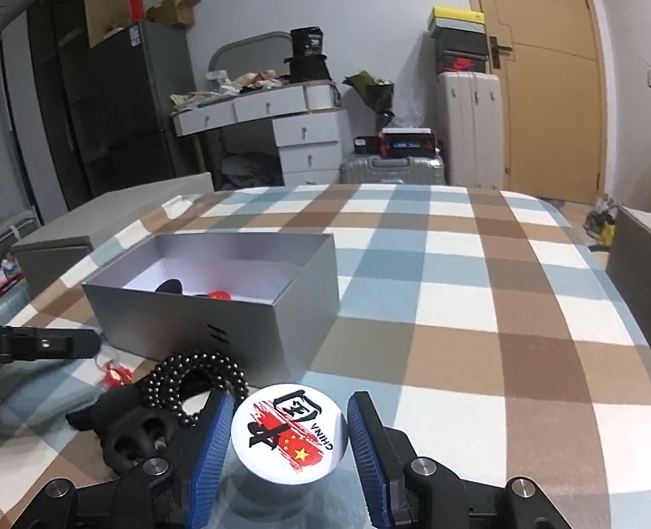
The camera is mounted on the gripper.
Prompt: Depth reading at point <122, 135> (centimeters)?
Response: 186.9

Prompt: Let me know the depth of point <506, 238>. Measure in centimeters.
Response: 37.0

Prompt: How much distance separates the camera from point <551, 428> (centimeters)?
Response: 14.6

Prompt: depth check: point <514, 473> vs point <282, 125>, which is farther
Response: point <282, 125>

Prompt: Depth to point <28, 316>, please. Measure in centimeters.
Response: 32.0

